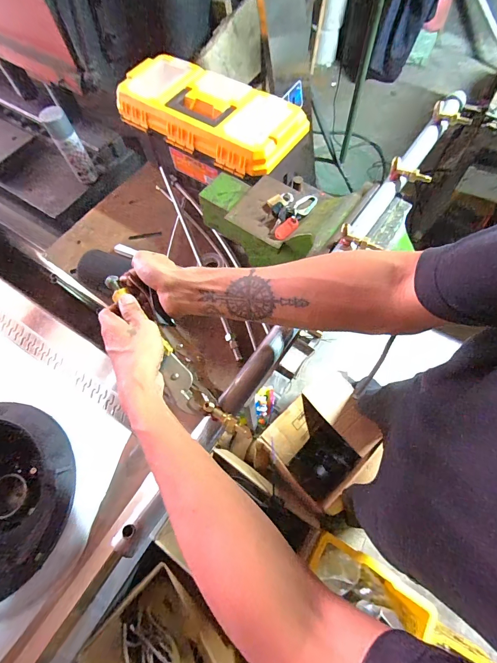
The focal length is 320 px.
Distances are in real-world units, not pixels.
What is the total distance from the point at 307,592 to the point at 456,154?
1247 mm

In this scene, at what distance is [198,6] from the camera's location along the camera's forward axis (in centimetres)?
98.3

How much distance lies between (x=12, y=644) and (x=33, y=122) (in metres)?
1.412

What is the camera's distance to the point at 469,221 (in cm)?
116.4

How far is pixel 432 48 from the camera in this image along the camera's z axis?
2.017 m

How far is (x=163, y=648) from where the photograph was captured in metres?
0.986

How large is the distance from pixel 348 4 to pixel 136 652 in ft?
10.336

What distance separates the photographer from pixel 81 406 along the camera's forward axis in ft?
2.518

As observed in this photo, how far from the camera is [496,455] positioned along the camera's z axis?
268 millimetres

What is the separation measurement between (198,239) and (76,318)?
1.052 meters

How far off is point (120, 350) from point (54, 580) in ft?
1.857

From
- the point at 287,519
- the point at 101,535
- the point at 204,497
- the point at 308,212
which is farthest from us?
the point at 287,519

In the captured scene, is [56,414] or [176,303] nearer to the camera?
[176,303]

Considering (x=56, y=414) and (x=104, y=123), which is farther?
(x=104, y=123)

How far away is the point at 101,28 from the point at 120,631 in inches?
67.56

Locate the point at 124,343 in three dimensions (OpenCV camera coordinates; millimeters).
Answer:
(-133, 13, 348)

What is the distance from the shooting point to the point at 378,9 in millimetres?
1895

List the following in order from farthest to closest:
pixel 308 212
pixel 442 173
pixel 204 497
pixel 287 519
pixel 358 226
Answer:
1. pixel 442 173
2. pixel 287 519
3. pixel 308 212
4. pixel 358 226
5. pixel 204 497

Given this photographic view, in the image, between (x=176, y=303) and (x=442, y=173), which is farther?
(x=442, y=173)

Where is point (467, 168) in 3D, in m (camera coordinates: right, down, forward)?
(0.706, -0.524, 1.020)

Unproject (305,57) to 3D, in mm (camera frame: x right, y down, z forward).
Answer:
(371, -1763, 2074)

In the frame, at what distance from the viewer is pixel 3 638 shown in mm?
599

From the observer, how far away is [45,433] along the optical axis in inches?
26.92
